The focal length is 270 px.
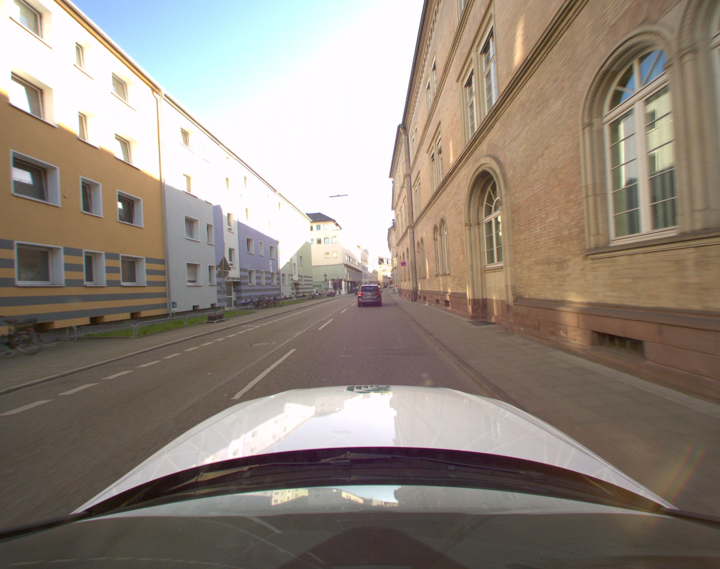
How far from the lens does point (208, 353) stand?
6.72 meters

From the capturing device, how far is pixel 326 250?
56663 mm

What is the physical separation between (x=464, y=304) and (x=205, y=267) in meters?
15.8

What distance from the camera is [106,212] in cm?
1116

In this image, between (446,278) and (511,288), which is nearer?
(511,288)

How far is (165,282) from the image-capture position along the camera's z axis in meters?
14.1

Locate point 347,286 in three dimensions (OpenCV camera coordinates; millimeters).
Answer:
(-4004, 734, 62773)

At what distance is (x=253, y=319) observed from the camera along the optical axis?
1478cm

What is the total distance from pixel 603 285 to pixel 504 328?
315cm

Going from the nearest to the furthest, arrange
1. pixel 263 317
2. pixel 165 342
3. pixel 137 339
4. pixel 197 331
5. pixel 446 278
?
pixel 165 342 → pixel 137 339 → pixel 197 331 → pixel 446 278 → pixel 263 317

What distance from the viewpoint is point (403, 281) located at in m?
28.3

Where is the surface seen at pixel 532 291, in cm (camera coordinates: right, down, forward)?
(382, 20, 613)

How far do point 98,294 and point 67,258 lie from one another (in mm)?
1691

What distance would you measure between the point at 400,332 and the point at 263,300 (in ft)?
52.8

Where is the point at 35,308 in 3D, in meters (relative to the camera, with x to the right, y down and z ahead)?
(-10.49, 0.82, 8.58)

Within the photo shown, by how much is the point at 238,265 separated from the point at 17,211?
12.9m

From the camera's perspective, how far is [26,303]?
329 inches

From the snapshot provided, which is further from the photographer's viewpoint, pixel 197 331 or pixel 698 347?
pixel 197 331

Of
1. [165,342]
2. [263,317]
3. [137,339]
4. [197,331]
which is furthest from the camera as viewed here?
[263,317]

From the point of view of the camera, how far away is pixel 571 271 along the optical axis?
4.88 m

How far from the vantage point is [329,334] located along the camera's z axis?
8.53m

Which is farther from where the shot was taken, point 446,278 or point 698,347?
point 446,278

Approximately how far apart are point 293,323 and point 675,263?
10910 millimetres
